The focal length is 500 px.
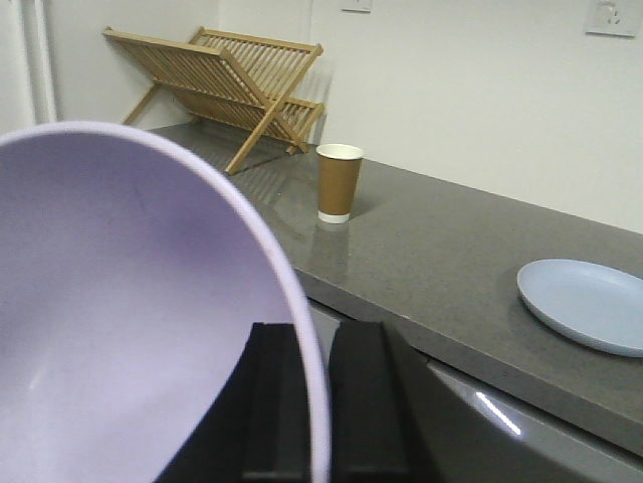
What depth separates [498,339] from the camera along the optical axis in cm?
64.9

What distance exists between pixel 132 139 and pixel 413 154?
46.77 inches

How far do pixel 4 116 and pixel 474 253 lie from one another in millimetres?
1057

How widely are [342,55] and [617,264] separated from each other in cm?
81.0

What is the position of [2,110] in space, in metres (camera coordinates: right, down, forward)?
(-0.719, -0.260, 1.129)

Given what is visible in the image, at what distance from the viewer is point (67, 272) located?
15.5 centimetres

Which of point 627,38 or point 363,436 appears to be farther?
point 627,38

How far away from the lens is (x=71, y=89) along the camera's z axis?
1.24m

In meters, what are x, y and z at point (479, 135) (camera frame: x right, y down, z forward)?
(0.355, -0.208, 1.151)

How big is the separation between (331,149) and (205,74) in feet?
1.38

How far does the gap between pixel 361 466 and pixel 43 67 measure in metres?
1.32

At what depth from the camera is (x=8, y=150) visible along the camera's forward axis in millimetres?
124

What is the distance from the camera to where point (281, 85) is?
1356mm

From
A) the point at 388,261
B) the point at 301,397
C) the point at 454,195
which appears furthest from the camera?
the point at 454,195

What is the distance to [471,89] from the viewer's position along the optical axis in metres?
1.13

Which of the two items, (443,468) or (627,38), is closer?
(443,468)

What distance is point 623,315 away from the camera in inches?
27.91

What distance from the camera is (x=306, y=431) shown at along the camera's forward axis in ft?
0.27

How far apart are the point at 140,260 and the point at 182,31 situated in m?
1.45

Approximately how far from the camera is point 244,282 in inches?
5.71

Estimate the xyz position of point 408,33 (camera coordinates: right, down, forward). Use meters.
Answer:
(0.198, -0.453, 1.186)

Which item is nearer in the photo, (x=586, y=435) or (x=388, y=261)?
(x=586, y=435)

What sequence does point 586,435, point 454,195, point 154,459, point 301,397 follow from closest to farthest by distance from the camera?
point 301,397 → point 154,459 → point 586,435 → point 454,195
